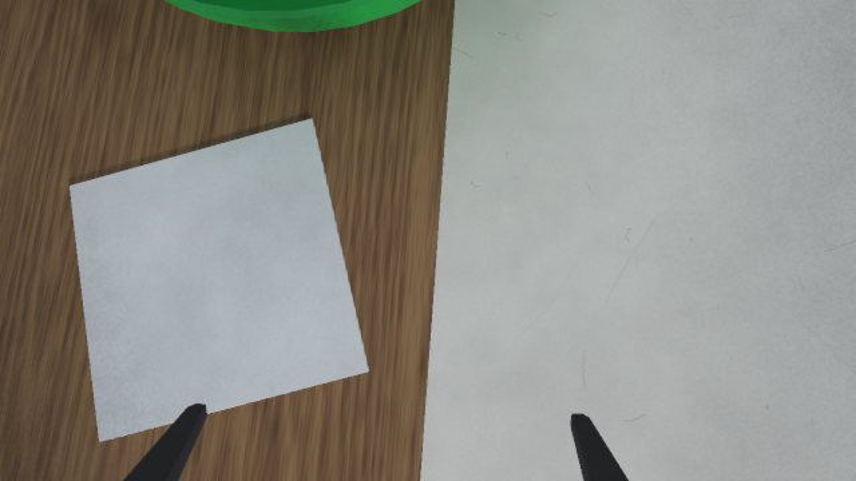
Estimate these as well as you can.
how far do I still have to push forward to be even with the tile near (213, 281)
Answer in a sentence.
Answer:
To be level with the tile near (213, 281), the gripper must still advance 0.104 metres.
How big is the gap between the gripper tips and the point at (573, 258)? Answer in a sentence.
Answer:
The point at (573, 258) sits 0.119 metres from the gripper's fingertips.
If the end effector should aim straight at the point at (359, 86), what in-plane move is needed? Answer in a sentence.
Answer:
For a straight-on approach to the point at (359, 86), shift the end effector 0.022 metres left and 0.044 metres up.
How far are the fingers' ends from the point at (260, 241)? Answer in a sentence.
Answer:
The distance separating the point at (260, 241) from the fingertips is 0.128 metres.
